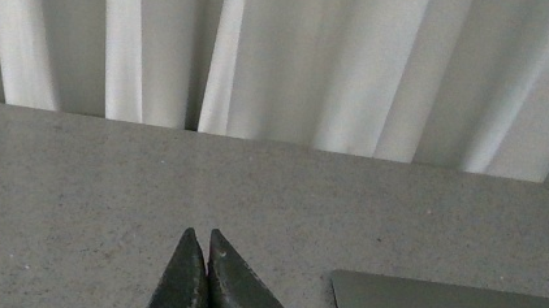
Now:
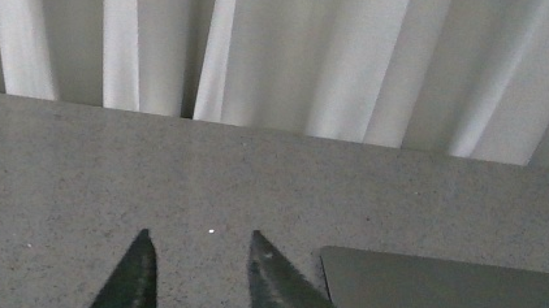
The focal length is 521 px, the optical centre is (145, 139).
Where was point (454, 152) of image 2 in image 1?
[468, 168]
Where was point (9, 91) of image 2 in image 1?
[9, 101]
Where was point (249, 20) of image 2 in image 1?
[256, 30]
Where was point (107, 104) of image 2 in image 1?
[109, 115]
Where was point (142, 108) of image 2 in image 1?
[145, 120]
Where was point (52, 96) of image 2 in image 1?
[53, 107]
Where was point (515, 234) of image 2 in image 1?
[534, 257]
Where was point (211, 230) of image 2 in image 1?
hidden
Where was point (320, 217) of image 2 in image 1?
[330, 237]
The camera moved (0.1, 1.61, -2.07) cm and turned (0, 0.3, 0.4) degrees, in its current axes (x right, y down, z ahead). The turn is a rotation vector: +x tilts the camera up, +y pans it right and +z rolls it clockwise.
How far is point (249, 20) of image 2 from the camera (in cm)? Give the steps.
Same point in image 1: (256, 30)
Lens distortion: small
Without the rotation = (256, 30) rotated by (0, -0.3, -0.4) degrees = (252, 29)
Disparity in y = 29 − 20 = 9 px, too small to triangulate
Estimated depth ≈ 61.6 cm
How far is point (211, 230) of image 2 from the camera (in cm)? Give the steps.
Same point in image 1: hidden, so can't triangulate
Estimated depth ≈ 52.5 cm
